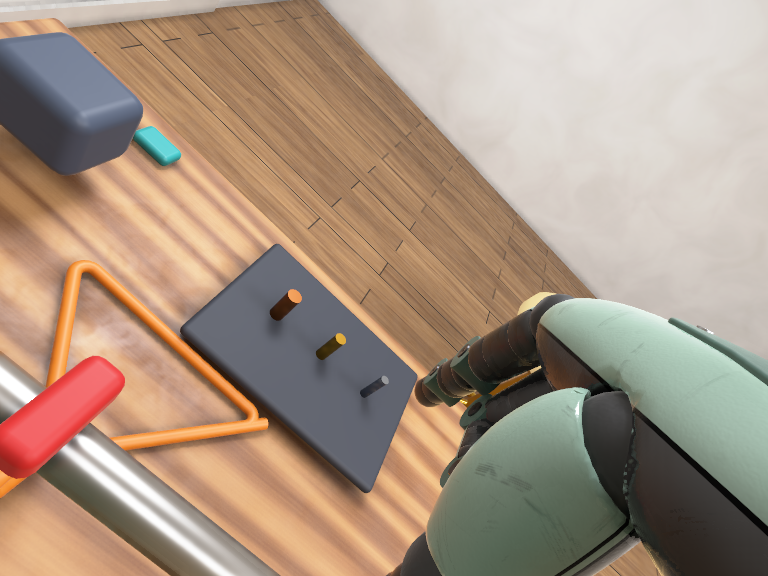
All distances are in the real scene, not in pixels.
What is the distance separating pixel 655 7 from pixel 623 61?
312 millimetres

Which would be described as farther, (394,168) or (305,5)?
(305,5)

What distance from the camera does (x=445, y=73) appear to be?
3440 millimetres

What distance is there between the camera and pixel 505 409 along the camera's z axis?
0.138 m

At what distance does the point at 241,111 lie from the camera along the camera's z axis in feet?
7.228

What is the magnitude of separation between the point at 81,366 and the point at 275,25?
10.242 ft

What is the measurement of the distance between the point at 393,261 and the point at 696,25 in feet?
7.613

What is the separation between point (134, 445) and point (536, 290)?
10.050 ft

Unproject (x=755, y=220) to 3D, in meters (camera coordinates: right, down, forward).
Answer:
(2.492, -0.453, 3.282)

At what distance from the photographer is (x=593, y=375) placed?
3.22 inches

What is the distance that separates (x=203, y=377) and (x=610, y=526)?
0.552 meters

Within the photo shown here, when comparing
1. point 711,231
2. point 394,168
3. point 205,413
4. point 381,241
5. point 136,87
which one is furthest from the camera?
point 711,231

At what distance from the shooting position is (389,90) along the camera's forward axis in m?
3.443

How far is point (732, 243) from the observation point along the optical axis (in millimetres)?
3403

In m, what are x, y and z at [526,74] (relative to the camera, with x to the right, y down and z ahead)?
(0.955, -1.430, 3.277)

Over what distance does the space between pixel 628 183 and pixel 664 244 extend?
546mm

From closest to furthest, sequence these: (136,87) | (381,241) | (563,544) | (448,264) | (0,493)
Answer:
(563,544) → (0,493) → (136,87) → (381,241) → (448,264)

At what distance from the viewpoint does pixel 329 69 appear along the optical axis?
300.4 cm

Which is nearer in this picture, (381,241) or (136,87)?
(136,87)

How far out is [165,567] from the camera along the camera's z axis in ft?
0.680

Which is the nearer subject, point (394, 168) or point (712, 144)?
point (394, 168)

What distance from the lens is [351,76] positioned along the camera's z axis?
3.157 meters

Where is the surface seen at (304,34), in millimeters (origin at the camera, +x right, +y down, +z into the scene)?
(-494, -1574, 3037)
